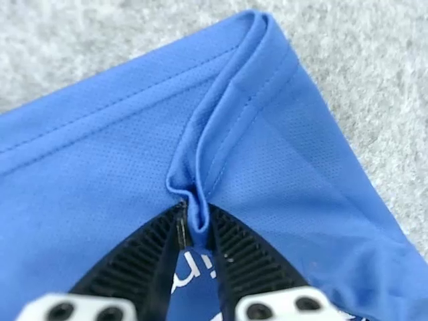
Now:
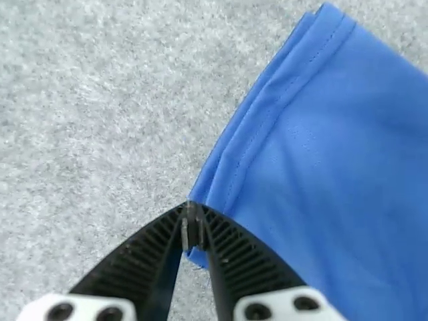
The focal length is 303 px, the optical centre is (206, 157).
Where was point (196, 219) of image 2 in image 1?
moved
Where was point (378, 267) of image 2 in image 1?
out of view
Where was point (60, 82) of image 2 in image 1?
out of view
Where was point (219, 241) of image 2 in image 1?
on the gripper
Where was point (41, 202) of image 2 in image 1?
out of view
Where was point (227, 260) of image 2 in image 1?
on the gripper
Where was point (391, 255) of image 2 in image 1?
out of view
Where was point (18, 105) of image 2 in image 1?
out of view
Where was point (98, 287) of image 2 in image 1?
on the gripper
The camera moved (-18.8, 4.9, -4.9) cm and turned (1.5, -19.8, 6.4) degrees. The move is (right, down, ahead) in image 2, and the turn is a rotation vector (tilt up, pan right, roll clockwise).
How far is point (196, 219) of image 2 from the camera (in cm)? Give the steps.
Match in image 1: it moved, so can't triangulate
Depth by eye ≈ 12.1 cm
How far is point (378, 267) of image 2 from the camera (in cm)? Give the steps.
Match in image 1: out of view, so can't triangulate
Depth by eye ≈ 16.5 cm
